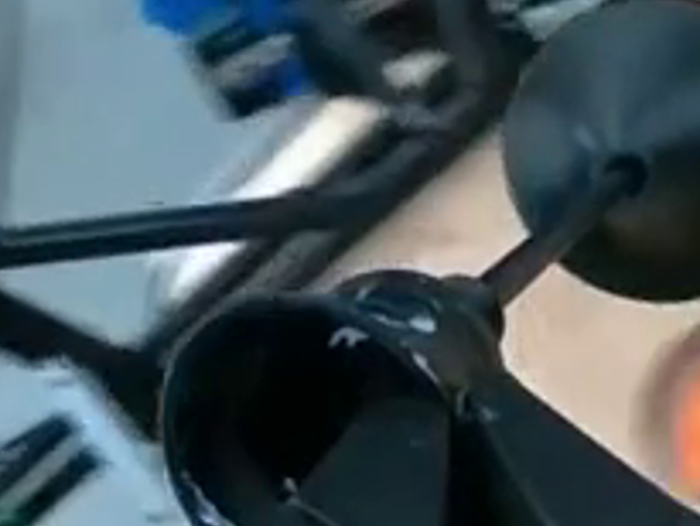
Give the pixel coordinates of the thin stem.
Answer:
[541,254]

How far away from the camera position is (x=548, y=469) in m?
0.081

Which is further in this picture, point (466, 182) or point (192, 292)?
point (192, 292)

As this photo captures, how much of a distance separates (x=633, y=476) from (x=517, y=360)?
0.553 m

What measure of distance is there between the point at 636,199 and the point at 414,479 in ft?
0.411

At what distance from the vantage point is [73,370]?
31.34 inches

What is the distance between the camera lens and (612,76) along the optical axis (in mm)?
198

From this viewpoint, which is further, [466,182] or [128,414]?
[128,414]

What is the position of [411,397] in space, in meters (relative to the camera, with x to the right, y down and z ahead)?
(0.005, 0.012, 0.098)

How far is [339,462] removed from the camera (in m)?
0.082

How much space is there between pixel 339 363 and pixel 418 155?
0.637 metres

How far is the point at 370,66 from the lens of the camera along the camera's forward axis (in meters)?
0.481

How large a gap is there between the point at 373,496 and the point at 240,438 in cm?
4.4

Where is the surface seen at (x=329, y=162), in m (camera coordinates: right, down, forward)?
(-0.016, -0.075, 0.815)

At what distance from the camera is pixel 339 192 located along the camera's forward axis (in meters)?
0.760

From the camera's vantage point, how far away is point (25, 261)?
727 mm

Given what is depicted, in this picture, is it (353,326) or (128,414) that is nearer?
(353,326)

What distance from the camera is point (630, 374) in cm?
56.9
